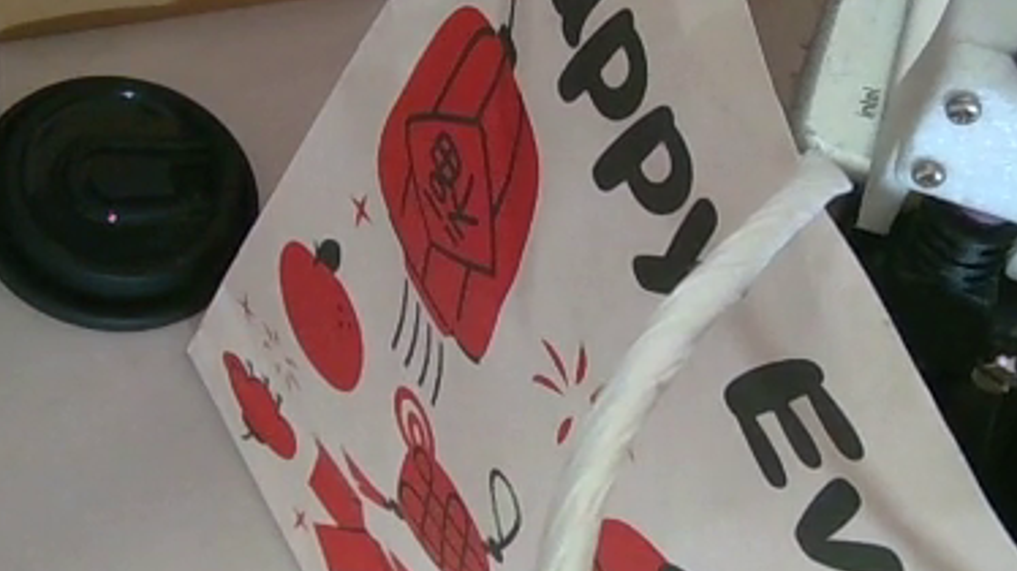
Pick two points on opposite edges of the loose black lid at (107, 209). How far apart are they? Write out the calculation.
Actual span ≈ 8.4 cm
Endpoints: (54, 315), (169, 87)
Span in pixels = √((169 - 54)² + (315 - 87)²) = 255 px
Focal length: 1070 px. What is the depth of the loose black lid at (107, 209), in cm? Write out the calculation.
Distance = focal length · actual span / span in pixels = 1070 · 8.4 / 255 = 35.2 cm
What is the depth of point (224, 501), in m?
0.330
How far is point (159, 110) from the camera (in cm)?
35.2
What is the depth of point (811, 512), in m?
0.132
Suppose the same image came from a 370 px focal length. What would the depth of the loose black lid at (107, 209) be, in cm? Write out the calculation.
Distance = focal length · actual span / span in pixels = 370 · 8.4 / 255 = 12.2 cm
